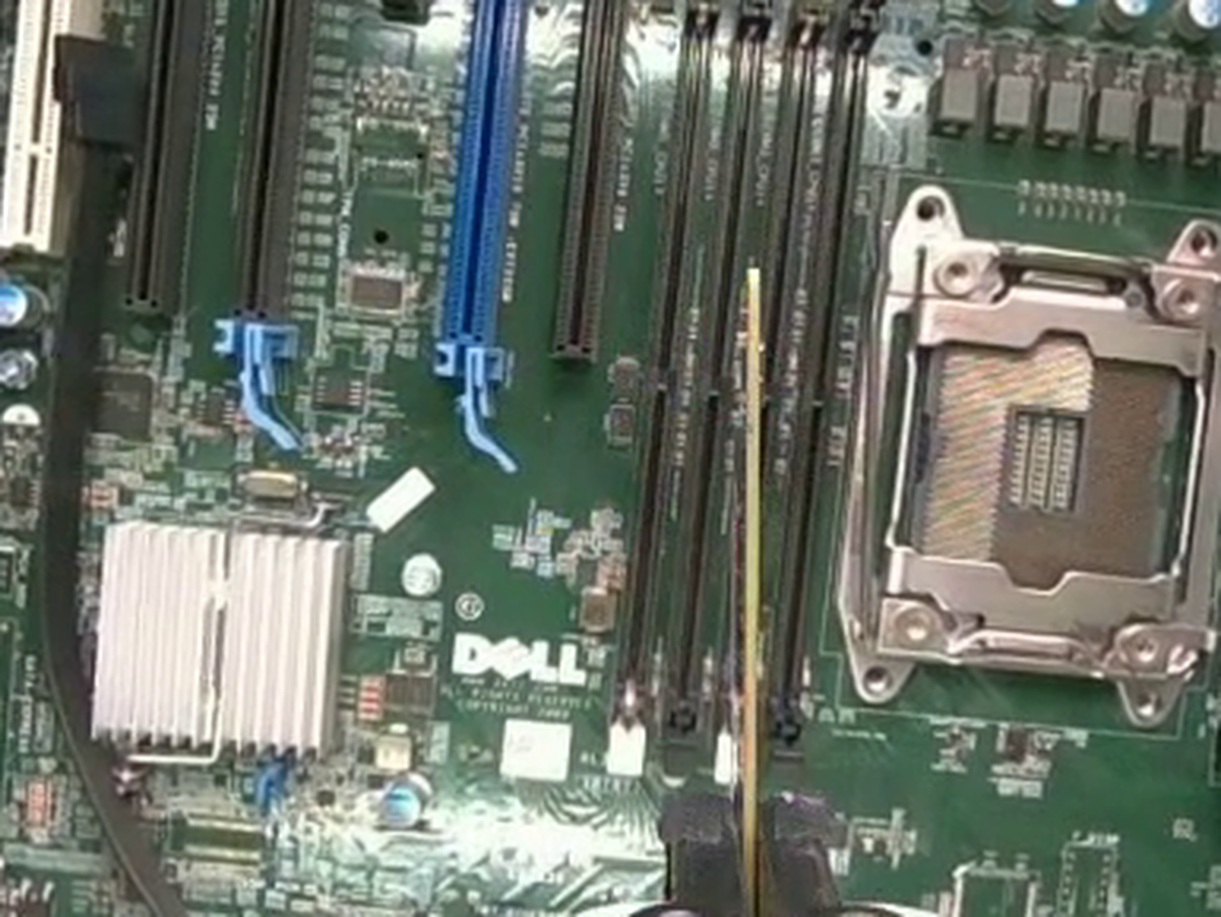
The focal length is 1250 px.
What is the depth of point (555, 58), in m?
0.245
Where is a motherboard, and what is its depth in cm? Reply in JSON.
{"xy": [567, 23], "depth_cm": 24.4}
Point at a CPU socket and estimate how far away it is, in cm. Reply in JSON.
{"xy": [1045, 387], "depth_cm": 24.9}
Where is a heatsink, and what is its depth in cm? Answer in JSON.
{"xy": [216, 621], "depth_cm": 24.0}
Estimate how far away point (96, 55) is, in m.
0.221
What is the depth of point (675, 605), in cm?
24.7
